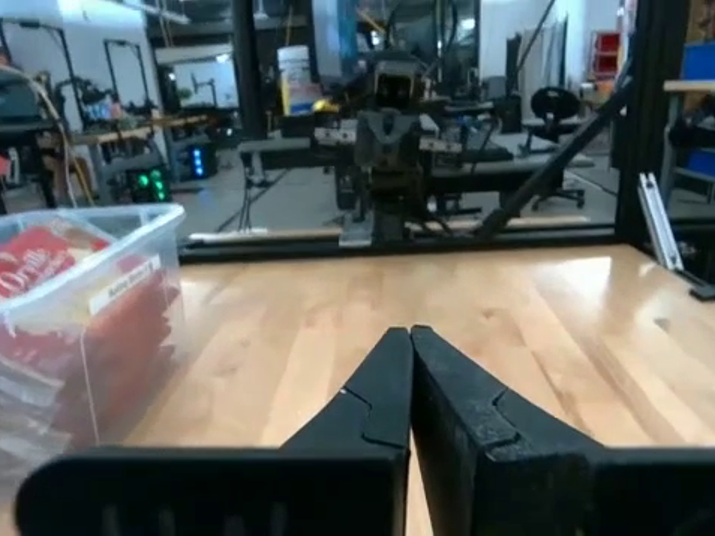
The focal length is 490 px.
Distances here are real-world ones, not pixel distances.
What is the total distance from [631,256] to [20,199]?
509.0cm

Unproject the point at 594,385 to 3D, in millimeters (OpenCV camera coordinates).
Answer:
(200, 99, 404)

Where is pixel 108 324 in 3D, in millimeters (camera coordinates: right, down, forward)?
(-182, 41, 358)

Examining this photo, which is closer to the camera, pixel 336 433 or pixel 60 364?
pixel 336 433

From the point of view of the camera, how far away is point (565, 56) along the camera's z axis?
472.6cm

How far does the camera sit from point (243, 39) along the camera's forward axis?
1.13m

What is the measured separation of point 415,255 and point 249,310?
28.2cm

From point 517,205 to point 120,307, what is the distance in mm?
565

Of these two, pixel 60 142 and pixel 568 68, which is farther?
pixel 568 68

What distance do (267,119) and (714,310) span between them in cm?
101.2

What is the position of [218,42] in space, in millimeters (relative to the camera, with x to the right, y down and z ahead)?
(-1453, -2357, 5094)

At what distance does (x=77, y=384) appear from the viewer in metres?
0.32

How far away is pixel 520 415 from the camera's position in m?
0.07

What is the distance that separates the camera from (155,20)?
4.97m

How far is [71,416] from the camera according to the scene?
0.32 m

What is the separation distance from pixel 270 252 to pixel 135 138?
4.63 meters

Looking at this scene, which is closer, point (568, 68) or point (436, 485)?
point (436, 485)

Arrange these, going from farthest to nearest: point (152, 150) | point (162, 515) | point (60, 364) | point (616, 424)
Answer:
point (152, 150) > point (616, 424) > point (60, 364) > point (162, 515)

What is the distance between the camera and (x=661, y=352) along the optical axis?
443mm

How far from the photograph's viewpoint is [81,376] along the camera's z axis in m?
0.33

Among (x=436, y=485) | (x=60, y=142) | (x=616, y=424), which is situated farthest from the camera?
(x=60, y=142)

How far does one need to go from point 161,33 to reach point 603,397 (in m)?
5.71

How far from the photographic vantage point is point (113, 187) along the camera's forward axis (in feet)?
15.15
